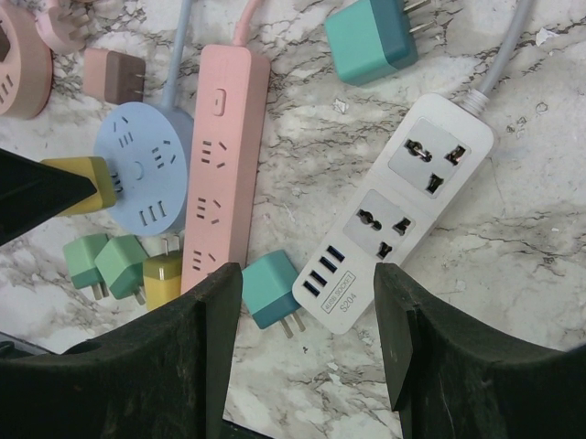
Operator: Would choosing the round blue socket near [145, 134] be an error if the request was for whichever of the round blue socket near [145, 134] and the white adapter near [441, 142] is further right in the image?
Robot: yes
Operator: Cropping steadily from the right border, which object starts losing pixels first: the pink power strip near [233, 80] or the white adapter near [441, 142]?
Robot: the white adapter
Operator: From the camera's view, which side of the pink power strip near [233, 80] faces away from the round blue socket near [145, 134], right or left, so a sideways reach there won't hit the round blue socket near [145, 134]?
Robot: right
